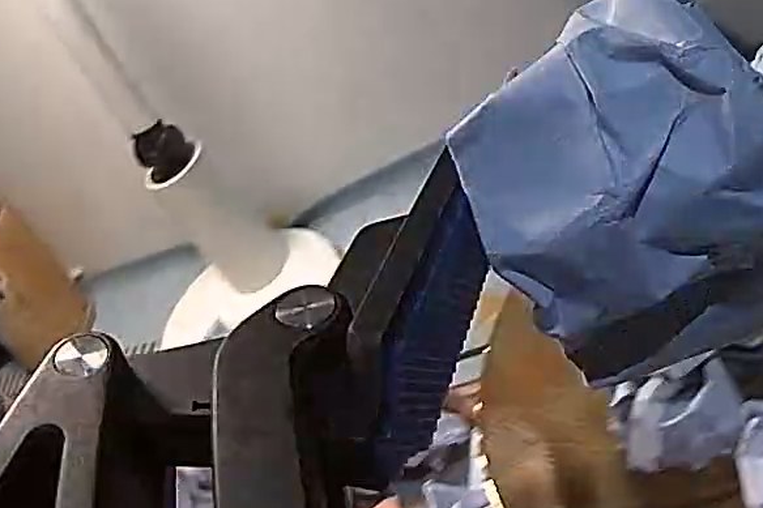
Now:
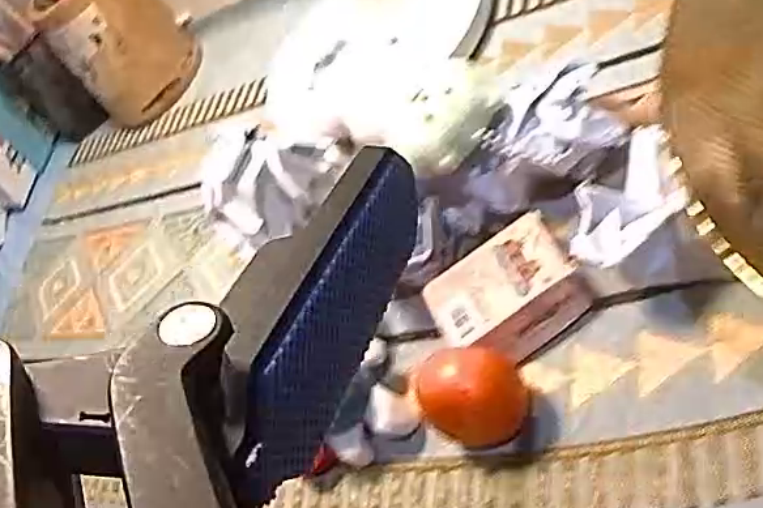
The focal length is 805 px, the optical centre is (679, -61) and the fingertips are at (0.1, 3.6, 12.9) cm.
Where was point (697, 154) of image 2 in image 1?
[515, 466]
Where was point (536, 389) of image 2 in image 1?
out of view
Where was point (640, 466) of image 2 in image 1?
out of view
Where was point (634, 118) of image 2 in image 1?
[472, 417]
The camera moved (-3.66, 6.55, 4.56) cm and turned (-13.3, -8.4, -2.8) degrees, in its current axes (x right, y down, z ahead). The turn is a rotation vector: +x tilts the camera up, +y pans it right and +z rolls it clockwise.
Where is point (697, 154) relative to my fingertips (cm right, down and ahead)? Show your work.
In image 1: (515, 466)
Lens distortion: too large to triangulate
Estimated depth ~ 24.6 cm
Right of the camera ~ 0.6 cm
Down from the camera ~ 6.8 cm
From the fingertips = (right, down, depth) - fingertips = (0.6, 6.8, 24.6) - (0.1, 3.6, 12.9) = (0.5, 3.2, 11.7) cm
Is that point where the fingertips would close? no
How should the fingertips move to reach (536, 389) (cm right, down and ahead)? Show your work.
In image 1: out of view, so can't triangulate
Estimated depth ~ 26.0 cm
Right of the camera ~ -5.3 cm
Down from the camera ~ 16.6 cm
From the fingertips = (right, down, depth) - fingertips = (-5.3, 16.6, 26.0) - (0.1, 3.6, 12.9) = (-5.4, 13.0, 13.1) cm
Is that point where the fingertips would close? no
